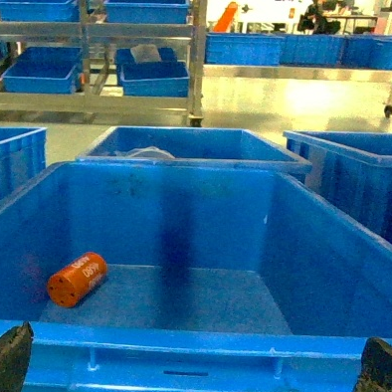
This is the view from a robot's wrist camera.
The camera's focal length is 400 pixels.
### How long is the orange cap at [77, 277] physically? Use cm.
About 9.2 cm

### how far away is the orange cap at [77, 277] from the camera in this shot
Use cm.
About 49.8 cm

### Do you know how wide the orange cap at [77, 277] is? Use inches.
About 1.8 in

